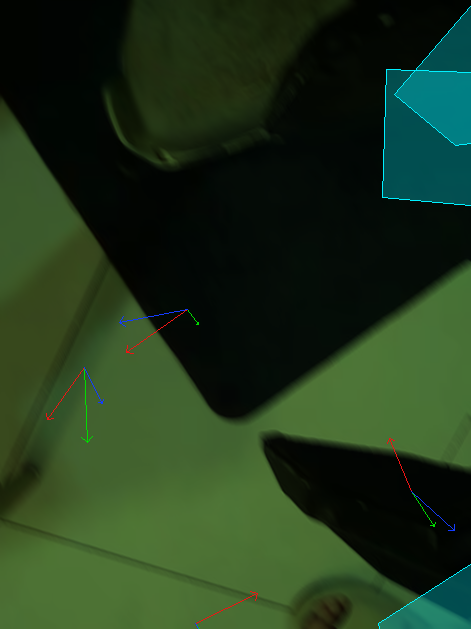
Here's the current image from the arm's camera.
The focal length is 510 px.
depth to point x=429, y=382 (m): 0.599
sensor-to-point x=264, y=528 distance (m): 0.574
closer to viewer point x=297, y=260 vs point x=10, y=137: point x=10, y=137
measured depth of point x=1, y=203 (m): 0.466
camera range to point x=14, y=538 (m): 0.500
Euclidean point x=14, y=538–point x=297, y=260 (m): 0.409
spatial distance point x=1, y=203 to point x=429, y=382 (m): 0.501
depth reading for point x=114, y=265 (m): 0.498
